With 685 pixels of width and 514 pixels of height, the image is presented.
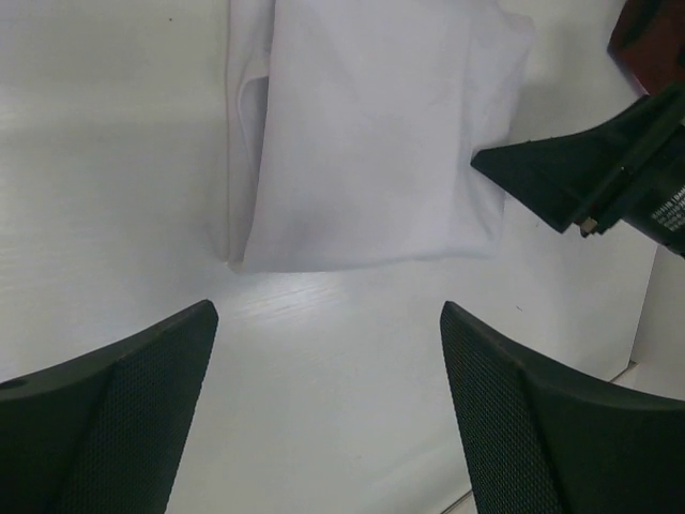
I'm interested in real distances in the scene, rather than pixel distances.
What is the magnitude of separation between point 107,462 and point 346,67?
0.230 metres

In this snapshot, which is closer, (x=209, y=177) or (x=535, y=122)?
(x=209, y=177)

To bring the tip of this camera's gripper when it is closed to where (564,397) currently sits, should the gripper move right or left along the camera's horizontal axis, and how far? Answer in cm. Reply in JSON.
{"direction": "right", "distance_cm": 4.3}

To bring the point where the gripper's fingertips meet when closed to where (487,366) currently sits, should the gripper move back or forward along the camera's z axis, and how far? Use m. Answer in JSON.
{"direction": "back", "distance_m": 0.047}

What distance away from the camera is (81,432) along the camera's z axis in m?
0.075

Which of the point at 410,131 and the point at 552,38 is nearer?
the point at 410,131

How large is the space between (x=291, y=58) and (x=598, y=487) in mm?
237

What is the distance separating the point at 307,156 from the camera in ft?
0.801

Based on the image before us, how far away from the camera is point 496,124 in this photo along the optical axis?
32.4cm

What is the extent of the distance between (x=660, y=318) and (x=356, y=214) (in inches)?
27.66

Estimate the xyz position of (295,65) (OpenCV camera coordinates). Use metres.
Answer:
(-0.026, -0.110, 0.236)

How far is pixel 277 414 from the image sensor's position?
0.314 m

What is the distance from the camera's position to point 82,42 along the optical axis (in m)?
0.187

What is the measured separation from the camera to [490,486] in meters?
0.100

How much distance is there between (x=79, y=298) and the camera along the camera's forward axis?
21.5 cm

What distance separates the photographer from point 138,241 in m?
0.224

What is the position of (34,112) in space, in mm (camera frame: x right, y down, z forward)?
(-136, -66, 184)

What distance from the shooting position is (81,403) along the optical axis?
75 mm

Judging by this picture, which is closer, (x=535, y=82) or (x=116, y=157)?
(x=116, y=157)

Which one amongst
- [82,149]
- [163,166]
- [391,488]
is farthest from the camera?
[391,488]

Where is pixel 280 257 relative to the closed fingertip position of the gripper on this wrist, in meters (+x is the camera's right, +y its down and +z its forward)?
(-0.031, -0.019, 0.103)

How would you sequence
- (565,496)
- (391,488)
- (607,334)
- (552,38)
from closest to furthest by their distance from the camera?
(565,496), (552,38), (391,488), (607,334)

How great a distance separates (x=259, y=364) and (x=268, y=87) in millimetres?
179

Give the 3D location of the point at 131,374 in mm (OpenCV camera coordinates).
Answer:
(-47, 25, 92)

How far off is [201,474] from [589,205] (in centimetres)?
31.4

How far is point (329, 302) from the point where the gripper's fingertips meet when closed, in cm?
16.2
